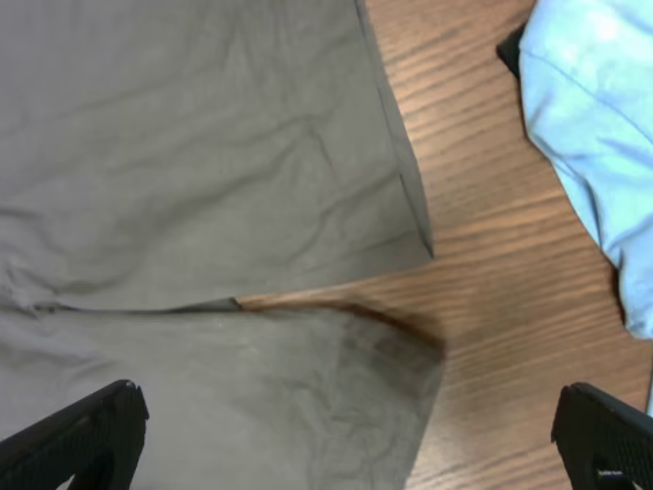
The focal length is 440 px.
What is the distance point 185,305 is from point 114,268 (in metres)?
0.059

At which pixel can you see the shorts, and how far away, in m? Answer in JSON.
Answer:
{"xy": [165, 164], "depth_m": 0.315}

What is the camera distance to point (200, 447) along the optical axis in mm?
322

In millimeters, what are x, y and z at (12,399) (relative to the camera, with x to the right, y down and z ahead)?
(-239, 118, 348)

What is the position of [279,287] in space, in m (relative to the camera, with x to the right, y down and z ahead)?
(-0.032, 0.030, 0.310)

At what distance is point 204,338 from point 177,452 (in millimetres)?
87

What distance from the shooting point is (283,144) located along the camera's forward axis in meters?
0.301

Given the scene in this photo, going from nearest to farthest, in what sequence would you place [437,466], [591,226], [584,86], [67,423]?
[67,423] → [584,86] → [591,226] → [437,466]

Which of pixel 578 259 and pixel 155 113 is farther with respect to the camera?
pixel 155 113

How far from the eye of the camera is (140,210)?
0.321 metres

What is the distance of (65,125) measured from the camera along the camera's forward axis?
324 mm

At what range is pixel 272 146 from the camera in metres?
0.303

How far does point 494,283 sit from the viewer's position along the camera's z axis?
28.7 cm

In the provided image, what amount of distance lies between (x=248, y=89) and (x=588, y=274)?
10.12 inches

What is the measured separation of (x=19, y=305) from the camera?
1.119ft

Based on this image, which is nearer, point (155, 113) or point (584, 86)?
point (584, 86)

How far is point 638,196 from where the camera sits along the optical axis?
0.256m

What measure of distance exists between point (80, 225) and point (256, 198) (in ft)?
0.436
